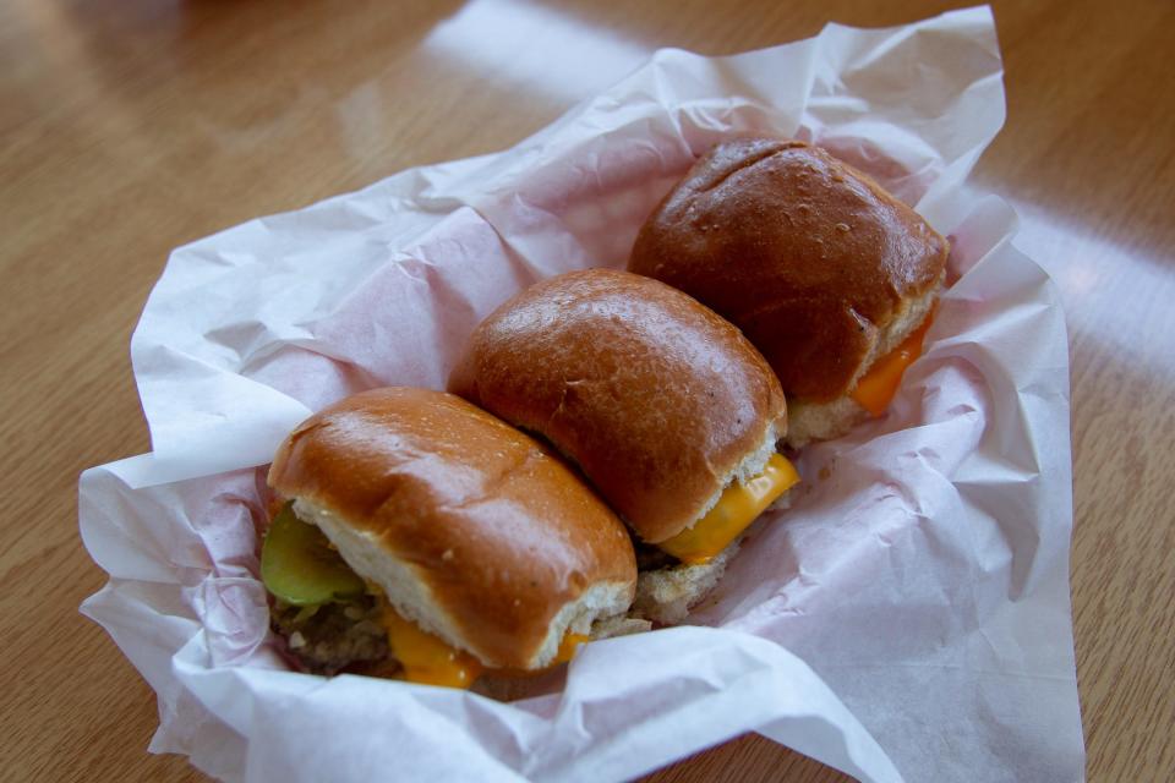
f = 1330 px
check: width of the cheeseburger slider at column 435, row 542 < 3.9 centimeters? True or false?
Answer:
False
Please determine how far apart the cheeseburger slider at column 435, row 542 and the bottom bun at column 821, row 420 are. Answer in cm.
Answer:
11.1 centimeters
